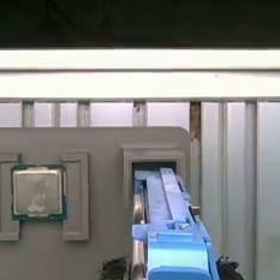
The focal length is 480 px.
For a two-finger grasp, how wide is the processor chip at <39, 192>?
0.036 metres

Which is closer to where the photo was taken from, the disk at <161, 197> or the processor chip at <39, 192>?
The disk

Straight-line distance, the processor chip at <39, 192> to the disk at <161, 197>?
0.139 metres

